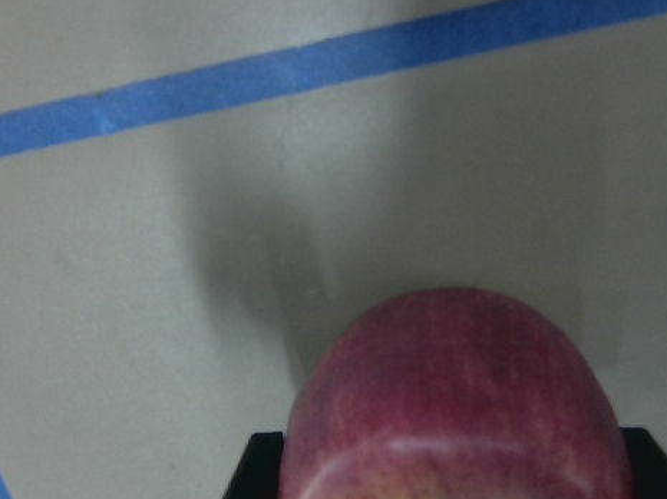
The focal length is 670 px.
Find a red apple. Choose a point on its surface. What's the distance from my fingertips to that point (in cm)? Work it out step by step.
Where the fingertips would meet: pixel (445, 456), depth ≈ 16.0 cm
Red apple: pixel (455, 433), depth ≈ 11.9 cm
Ahead = object depth − fingertip depth = 11.9 − 16.0 = -4.1 cm
Right of the fingertips ≈ -0.1 cm
Down from the fingertips ≈ -1.9 cm
Total distance = √(ahead² + right² + down²) = √((-4.1)² + (-0.1)² + (-1.9)²) = 4.5 cm
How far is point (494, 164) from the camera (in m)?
0.152
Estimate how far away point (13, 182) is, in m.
0.160
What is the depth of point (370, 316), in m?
0.153
